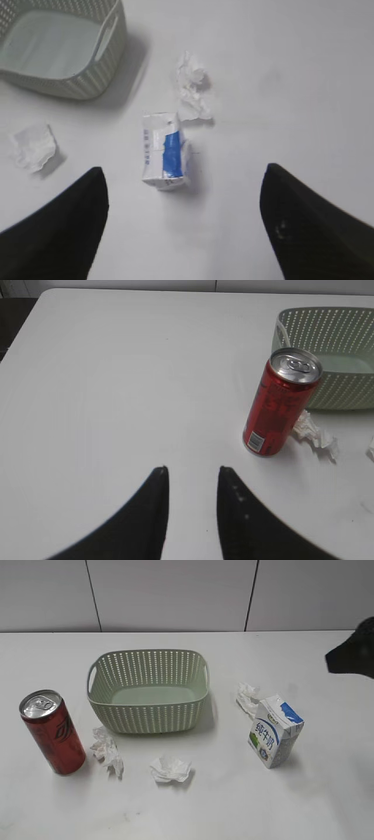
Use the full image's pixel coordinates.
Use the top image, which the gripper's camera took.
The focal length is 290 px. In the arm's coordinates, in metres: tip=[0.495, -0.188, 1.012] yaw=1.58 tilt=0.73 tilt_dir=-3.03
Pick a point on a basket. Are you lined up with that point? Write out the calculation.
Basket: at (87, 82)
Where the gripper would land, going straight down: (200, 206)
Offset right in the image ≈ -0.119 m
Offset up in the image ≈ 0.134 m
Image right, in the arm's axes = (cos(yaw), sin(yaw)) = (cos(1.58), sin(1.58)) = (-0.009, 1.000)
Image up, in the arm's axes = (-sin(yaw), cos(yaw)) = (-1.000, -0.009)
Move = offset right × image right + offset up × image up = -0.119 × (-0.009, 1.000) + 0.134 × (-1.000, -0.009) = (-0.133, -0.120) m
Target = tip + move = (0.495, -0.188) + (-0.133, -0.120) = (0.362, -0.308) m
Length of the move = √((-0.133)² + (-0.120)²) = 0.179 m
Lined up (within 0.02 m)? 0.179 ≥ 0.02, so no
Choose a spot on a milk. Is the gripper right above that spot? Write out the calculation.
Milk: at (164, 152)
Where the gripper would land, going straight down: (200, 206)
Offset right in the image ≈ -0.027 m
Offset up in the image ≈ 0.042 m
Image right, in the arm's axes = (cos(yaw), sin(yaw)) = (cos(1.58), sin(1.58)) = (-0.009, 1.000)
Image up, in the arm's axes = (-sin(yaw), cos(yaw)) = (-1.000, -0.009)
Move = offset right × image right + offset up × image up = -0.027 × (-0.009, 1.000) + 0.042 × (-1.000, -0.009) = (-0.042, -0.027) m
Target = tip + move = (0.495, -0.188) + (-0.042, -0.027) = (0.453, -0.215) m
Length of the move = √((-0.042)² + (-0.027)²) = 0.050 m
Lined up (within 0.02 m)? 0.050 ≥ 0.02, so no
